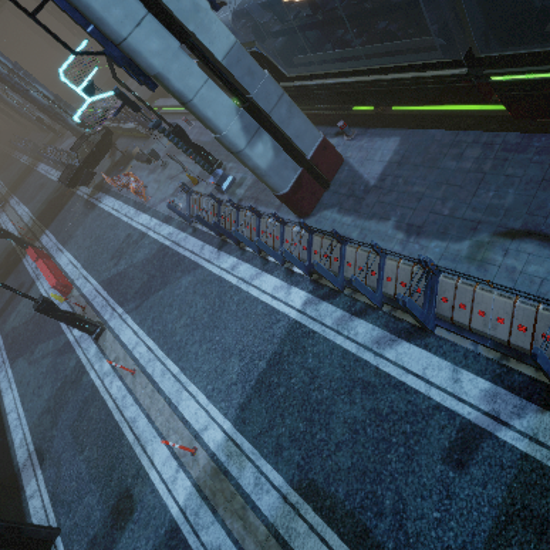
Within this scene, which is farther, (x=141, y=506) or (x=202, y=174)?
(x=202, y=174)

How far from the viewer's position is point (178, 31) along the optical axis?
364 inches

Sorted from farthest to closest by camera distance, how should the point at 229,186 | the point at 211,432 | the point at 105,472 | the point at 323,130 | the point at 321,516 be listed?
the point at 229,186
the point at 323,130
the point at 105,472
the point at 211,432
the point at 321,516

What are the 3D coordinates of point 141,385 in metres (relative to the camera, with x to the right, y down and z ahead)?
(-3.89, 3.13, 14.31)

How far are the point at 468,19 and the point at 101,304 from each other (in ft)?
53.1

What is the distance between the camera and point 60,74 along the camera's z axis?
1291 centimetres

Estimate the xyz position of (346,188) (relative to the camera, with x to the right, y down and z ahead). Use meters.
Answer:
(2.04, -2.52, 12.59)

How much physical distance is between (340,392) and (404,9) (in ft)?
26.6

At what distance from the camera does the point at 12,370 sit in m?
21.0

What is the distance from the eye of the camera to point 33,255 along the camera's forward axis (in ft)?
80.3

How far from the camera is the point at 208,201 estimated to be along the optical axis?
1581 centimetres

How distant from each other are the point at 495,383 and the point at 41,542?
12.1 metres

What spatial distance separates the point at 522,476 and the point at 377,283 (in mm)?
4182

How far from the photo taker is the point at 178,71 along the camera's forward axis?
9648 millimetres

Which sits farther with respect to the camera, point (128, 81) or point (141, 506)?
point (128, 81)

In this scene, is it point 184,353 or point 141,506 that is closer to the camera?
point 141,506

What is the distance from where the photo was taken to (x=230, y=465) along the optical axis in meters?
10.8

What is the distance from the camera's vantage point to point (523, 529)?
6748 millimetres

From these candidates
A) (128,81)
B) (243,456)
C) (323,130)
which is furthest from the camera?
(128,81)

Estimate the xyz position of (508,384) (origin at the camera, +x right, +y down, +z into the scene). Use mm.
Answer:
(3886, 1760, 7649)

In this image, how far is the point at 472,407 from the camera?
25.8 ft

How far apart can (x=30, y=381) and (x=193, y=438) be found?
419 inches

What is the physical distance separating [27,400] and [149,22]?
15.3 m
